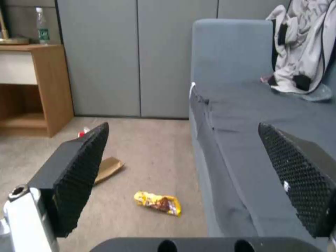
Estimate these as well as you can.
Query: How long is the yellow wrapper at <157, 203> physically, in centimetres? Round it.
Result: 20 cm
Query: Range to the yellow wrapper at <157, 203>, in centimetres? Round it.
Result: 70 cm
